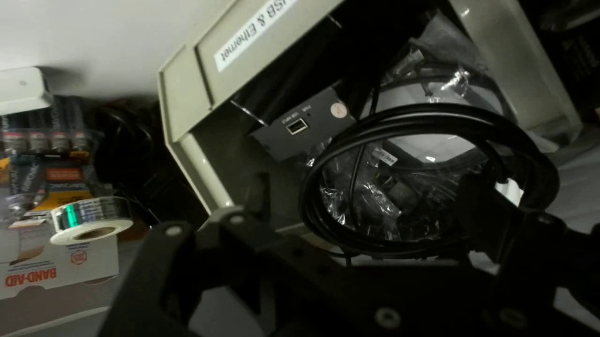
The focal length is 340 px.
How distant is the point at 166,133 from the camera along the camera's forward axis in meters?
0.238

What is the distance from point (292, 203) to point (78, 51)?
19.5cm

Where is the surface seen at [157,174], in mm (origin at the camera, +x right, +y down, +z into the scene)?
(-159, 5, 380)

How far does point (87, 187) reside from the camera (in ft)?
0.954

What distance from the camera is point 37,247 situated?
32.2cm

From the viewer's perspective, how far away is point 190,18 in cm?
25.4

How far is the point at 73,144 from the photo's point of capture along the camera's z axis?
0.287 metres

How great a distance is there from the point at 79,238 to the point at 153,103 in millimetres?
143

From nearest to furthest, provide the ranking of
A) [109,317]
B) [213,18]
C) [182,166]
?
1. [109,317]
2. [213,18]
3. [182,166]

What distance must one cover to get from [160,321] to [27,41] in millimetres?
245

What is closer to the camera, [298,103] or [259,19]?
[259,19]

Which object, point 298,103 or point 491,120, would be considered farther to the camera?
point 298,103

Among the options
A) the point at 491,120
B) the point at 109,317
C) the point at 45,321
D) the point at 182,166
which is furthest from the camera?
the point at 45,321

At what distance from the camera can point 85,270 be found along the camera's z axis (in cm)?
34.8

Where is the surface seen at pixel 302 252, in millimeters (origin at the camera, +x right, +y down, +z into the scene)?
(0, 22, 91)

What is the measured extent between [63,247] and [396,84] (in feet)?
1.128

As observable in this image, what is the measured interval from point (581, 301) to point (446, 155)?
0.207 meters

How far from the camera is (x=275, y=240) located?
0.323 feet

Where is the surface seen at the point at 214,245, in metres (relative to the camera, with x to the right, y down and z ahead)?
(-0.028, 0.024, 0.111)

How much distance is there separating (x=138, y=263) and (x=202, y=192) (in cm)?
15.2

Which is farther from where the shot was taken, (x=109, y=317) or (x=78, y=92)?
(x=78, y=92)

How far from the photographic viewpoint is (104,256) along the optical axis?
363 mm

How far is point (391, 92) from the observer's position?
257mm
